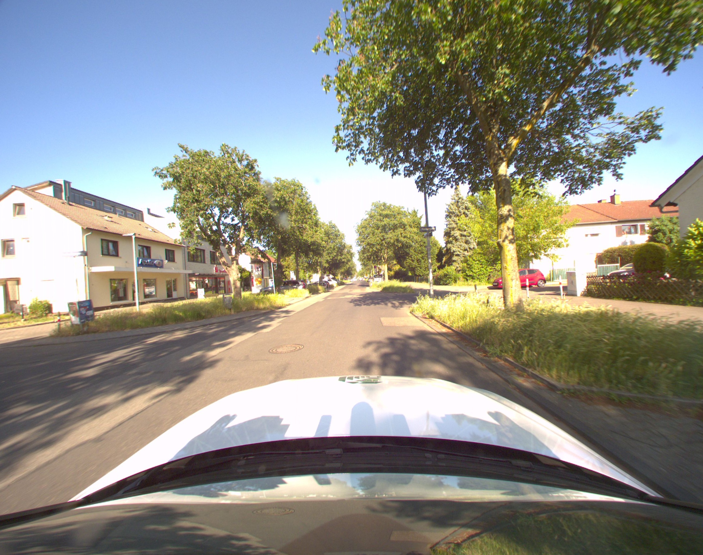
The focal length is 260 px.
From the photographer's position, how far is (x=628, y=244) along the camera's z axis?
84.8ft

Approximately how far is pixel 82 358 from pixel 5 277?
22069 millimetres

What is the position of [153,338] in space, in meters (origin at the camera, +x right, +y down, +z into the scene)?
(-6.71, 2.03, 8.67)

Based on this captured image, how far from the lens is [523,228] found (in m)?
24.1

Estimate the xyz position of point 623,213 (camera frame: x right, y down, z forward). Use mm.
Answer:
(28967, -6682, 28542)

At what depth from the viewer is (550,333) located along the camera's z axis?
4.17m

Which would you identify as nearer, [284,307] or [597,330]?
[597,330]

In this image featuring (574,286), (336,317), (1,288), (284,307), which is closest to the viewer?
(336,317)

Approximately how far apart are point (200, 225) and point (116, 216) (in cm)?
1880

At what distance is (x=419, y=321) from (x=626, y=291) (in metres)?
7.27

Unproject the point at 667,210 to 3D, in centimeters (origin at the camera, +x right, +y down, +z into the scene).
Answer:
(1211, -250, 1025)

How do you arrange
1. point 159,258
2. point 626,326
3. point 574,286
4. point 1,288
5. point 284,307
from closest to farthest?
point 626,326, point 574,286, point 284,307, point 1,288, point 159,258

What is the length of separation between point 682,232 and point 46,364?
17.6 meters

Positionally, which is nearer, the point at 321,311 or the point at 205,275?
the point at 321,311

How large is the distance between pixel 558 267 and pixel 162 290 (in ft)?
125

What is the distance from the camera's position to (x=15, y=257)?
61.6 ft

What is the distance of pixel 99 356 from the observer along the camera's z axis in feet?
21.3

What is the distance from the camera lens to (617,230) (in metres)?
27.9

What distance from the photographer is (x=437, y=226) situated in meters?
11.5

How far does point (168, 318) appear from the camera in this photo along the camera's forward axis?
11.4 meters

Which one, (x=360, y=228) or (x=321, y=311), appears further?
(x=360, y=228)

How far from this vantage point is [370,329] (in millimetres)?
7726

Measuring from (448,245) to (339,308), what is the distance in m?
36.2
